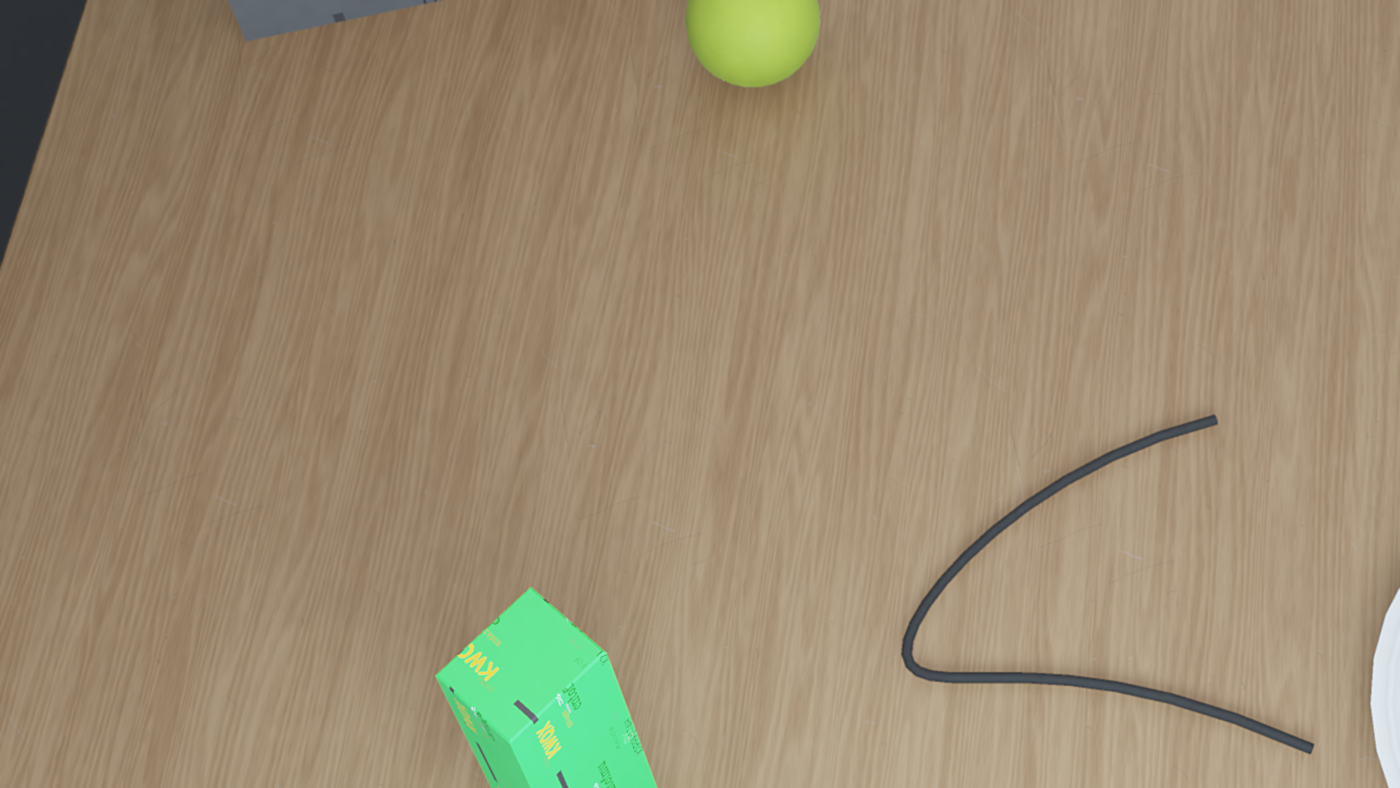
(1) How far does the spot at pixel (x=210, y=206) lie from the point of view of this shot?
Solution: 4.4 feet
(2) What's the camera's distance to the spot at pixel (x=133, y=749)?
Solution: 3.9 feet
(3) Next, the distance between the spot at pixel (x=1107, y=364) and the spot at pixel (x=798, y=43).
Solution: 0.7 feet
(4) distance camera the spot at pixel (x=798, y=43)
Solution: 4.3 feet
(5) What's the distance from my viewpoint to the spot at pixel (x=469, y=629)?
Solution: 3.9 feet
(6) i need the depth for the spot at pixel (x=1303, y=678)
Solution: 3.7 feet
(7) What's the range from the camera to the spot at pixel (x=705, y=471)?
Solution: 4.0 feet
